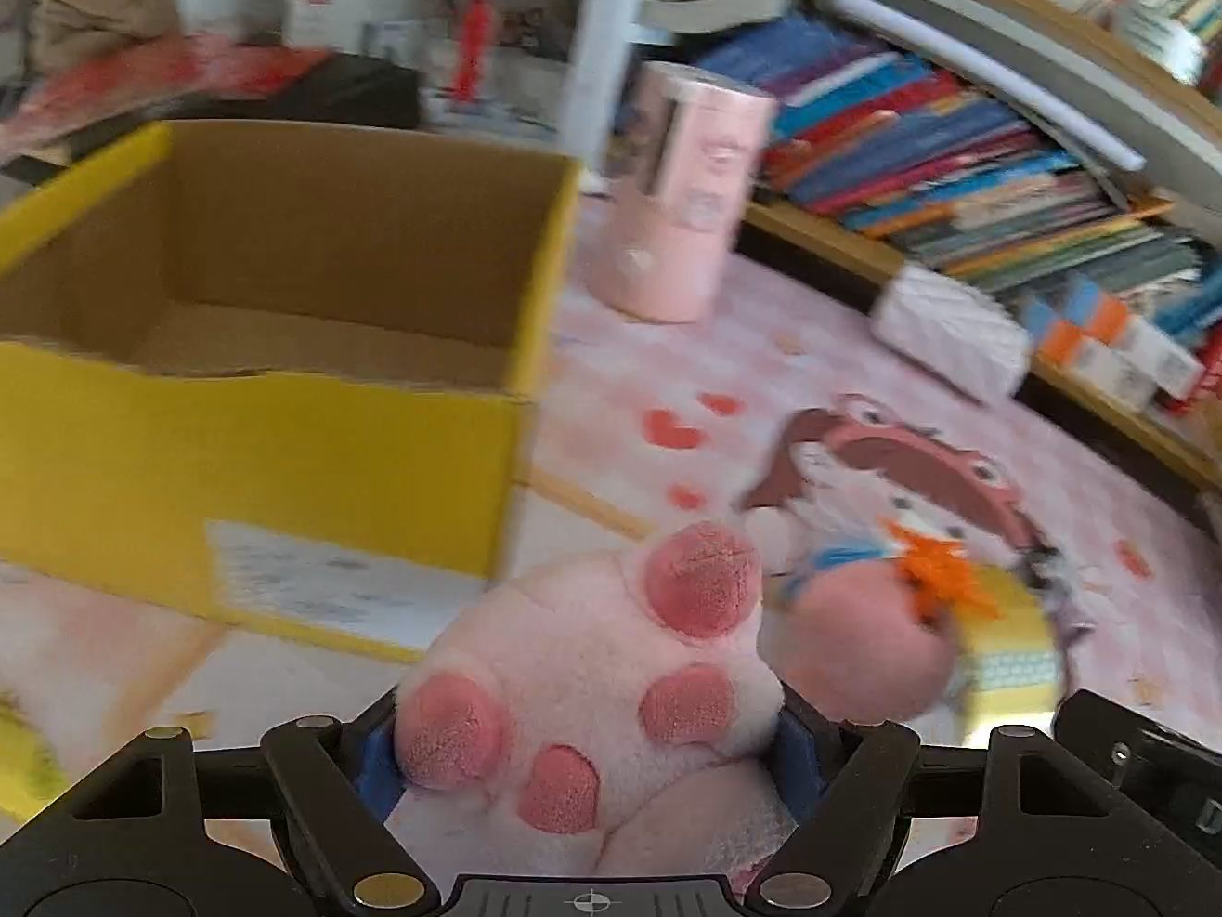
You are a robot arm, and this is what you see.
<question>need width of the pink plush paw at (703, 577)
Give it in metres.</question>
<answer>0.02</answer>
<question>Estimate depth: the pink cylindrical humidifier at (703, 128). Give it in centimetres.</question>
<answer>35</answer>
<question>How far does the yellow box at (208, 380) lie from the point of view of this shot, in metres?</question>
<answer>0.15</answer>
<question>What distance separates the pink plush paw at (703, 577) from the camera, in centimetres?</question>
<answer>12</answer>
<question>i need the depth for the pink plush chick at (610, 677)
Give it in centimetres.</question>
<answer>11</answer>
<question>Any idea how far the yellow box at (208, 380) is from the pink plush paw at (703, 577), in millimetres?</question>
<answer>125</answer>
